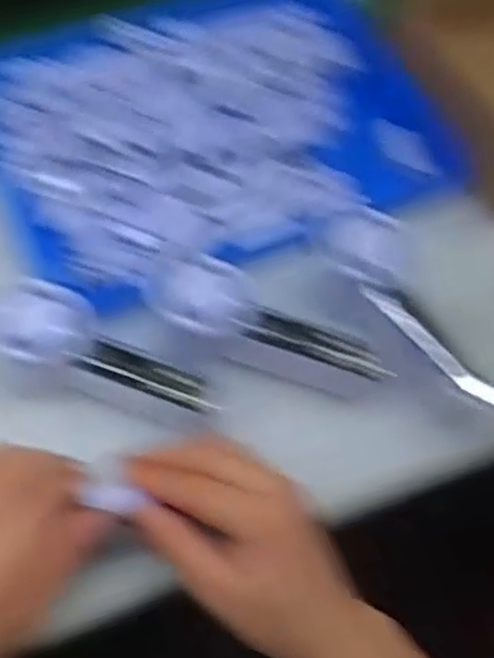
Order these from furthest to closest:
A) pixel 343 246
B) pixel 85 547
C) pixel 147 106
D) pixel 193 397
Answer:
pixel 147 106 → pixel 343 246 → pixel 193 397 → pixel 85 547

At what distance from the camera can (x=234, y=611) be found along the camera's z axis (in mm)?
387

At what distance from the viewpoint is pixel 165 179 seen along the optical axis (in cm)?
54.8

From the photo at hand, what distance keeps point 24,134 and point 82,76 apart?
0.08 m

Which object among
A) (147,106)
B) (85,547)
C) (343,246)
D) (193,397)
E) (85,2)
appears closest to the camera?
(85,547)

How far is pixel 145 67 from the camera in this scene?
59.6 cm

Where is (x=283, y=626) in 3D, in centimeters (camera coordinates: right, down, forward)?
(1.7, 15.4, 38.5)

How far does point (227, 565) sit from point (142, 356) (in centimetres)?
14.0

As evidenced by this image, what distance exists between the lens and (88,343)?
0.45 m

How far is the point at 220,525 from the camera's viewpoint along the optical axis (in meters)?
0.39

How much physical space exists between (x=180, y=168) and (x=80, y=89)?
11.1 centimetres

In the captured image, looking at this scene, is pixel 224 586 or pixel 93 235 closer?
pixel 224 586

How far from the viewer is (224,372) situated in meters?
0.52

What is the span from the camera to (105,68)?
0.59m

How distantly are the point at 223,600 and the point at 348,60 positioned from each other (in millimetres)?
436

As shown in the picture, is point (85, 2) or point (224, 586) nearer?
point (224, 586)

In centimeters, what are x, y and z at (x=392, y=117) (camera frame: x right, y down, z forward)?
(11.0, -16.5, 60.7)

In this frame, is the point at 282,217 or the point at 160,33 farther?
the point at 160,33

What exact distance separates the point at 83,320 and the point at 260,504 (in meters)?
0.16

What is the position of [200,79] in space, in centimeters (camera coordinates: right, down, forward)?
(-4.0, -19.9, 60.1)

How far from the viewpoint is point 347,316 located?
0.49m

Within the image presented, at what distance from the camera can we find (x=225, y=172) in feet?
1.81

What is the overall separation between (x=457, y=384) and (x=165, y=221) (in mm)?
229
